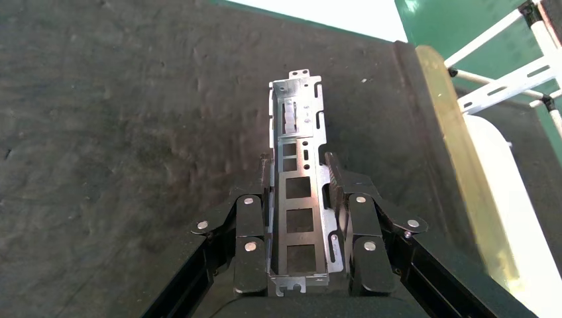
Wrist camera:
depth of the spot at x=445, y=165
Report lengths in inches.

The depth is 10.0 in.

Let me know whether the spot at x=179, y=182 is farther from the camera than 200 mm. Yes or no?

No.

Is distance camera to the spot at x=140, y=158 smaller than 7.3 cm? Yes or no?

No.

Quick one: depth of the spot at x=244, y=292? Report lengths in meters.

Its depth is about 0.079 m.

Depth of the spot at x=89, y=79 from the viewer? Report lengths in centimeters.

Roughly 17.1 cm from the viewpoint.

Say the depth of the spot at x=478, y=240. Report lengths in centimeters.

It's 23.8 cm away.

